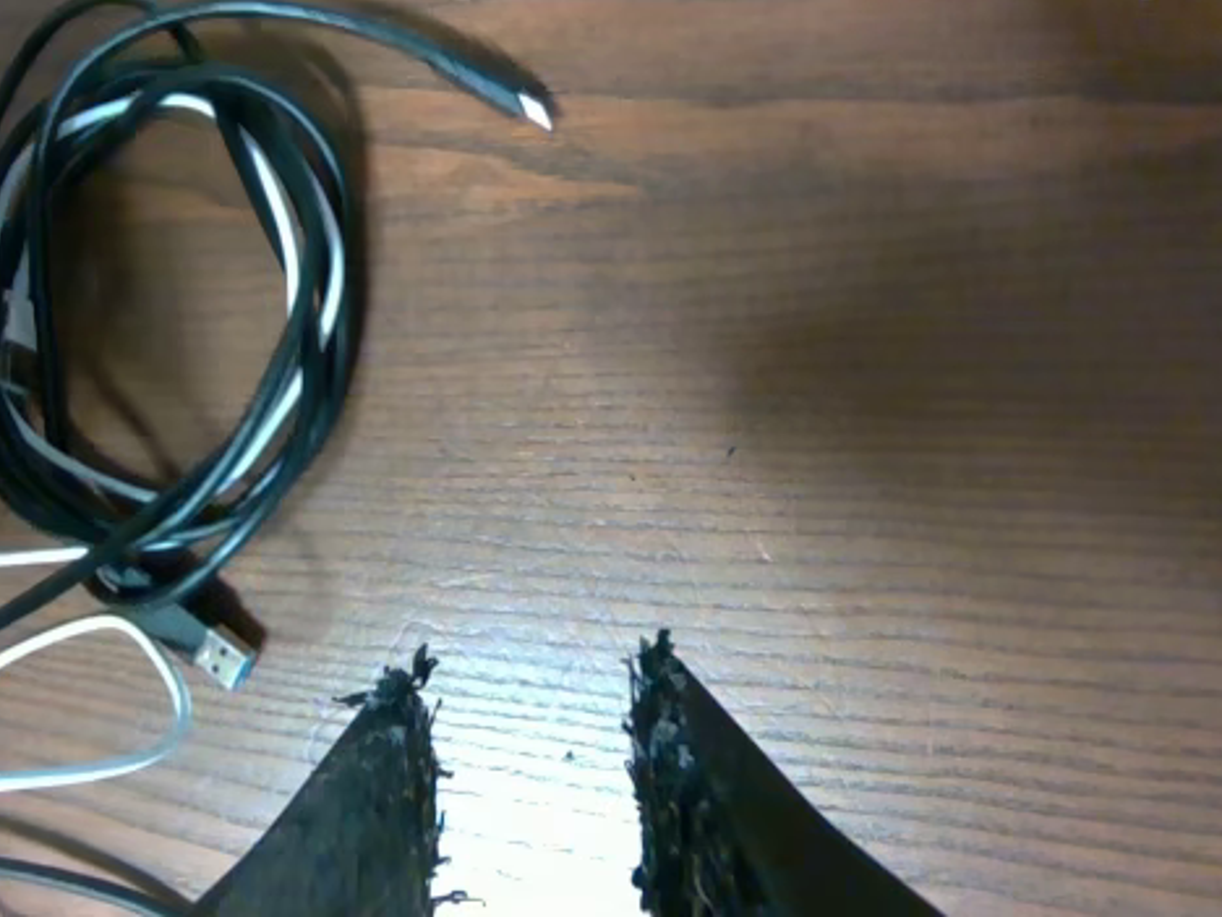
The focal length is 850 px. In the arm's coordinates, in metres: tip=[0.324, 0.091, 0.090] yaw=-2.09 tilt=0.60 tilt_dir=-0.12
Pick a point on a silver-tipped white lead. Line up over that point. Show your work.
Silver-tipped white lead: at (539, 116)
Going straight down, the gripper lands at: (619, 653)
Error right in the image ≈ -0.016 m
Error up in the image ≈ 0.125 m
Image right, in the arm's axes = (cos(yaw), sin(yaw)) = (cos(-2.09), sin(-2.09)) = (-0.496, -0.868)
Image up, in the arm's axes = (-sin(yaw), cos(yaw)) = (0.868, -0.496)
Move = error right × image right + error up × image up = -0.016 × (-0.496, -0.868) + 0.125 × (0.868, -0.496) = (0.116, -0.048) m
Target = tip + move = (0.324, 0.091) + (0.116, -0.048) = (0.440, 0.043) m
Distance to move = √(0.116² + (-0.048)²) = 0.126 m
Lined up already (within 0.02 m)? 0.126 ≥ 0.02, so no
